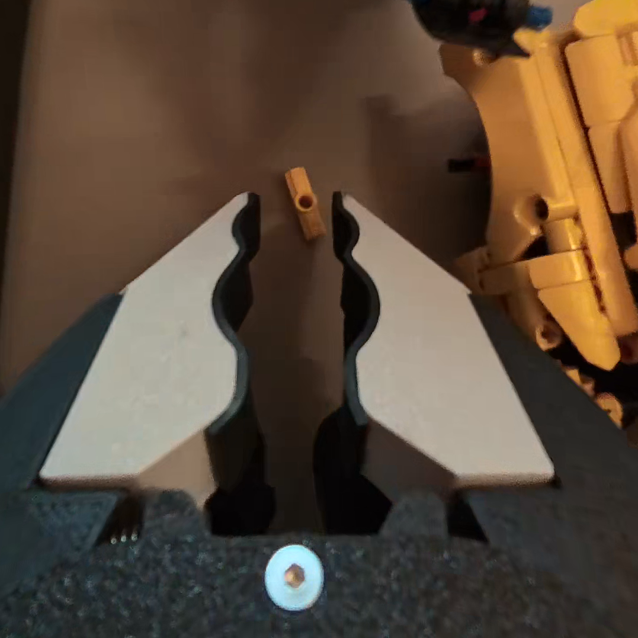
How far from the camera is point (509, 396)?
7.7 centimetres

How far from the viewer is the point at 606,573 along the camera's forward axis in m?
0.06

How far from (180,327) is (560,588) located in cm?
6.5

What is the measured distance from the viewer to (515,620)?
52mm

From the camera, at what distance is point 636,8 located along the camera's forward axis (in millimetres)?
124

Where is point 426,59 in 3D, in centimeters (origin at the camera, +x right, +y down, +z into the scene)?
(4.1, -10.0, 17.0)

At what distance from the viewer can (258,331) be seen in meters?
0.16

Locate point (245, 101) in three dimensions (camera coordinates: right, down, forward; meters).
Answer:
(-0.027, -0.079, 0.159)

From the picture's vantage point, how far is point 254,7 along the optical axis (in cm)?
16.0

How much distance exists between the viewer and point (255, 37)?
160mm

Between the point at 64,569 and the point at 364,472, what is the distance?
43 millimetres

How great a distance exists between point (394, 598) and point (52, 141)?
0.531ft

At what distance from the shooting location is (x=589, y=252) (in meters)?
0.12

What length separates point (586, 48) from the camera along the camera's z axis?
12.1cm

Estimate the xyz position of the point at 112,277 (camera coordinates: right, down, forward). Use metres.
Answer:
(-0.067, -0.015, 0.151)
